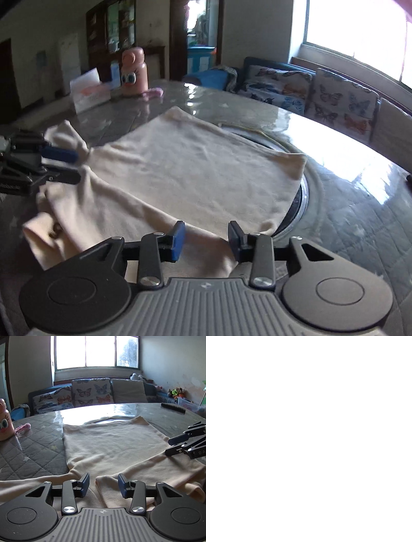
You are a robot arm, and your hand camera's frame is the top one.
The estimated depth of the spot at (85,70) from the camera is 3302 mm.
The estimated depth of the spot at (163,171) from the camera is 252 mm.
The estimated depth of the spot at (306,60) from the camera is 1737 mm.
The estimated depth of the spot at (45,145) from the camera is 177 mm.
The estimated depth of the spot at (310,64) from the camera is 1489 mm.
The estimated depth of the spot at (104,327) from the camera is 32 mm.
